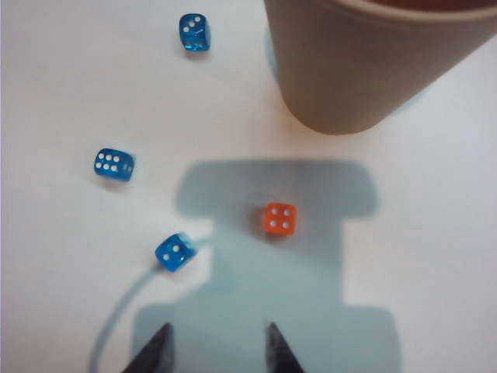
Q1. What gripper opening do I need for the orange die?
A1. 1.2 centimetres

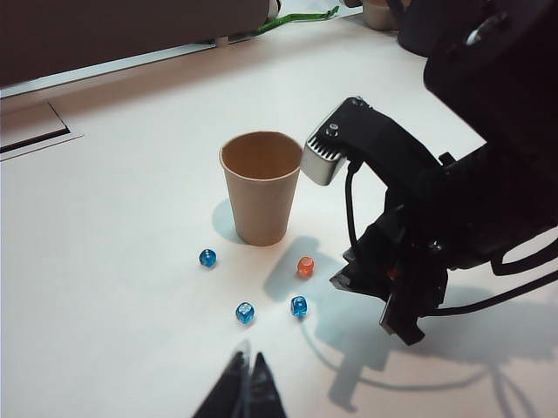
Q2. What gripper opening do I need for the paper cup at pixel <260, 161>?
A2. 5.8 centimetres

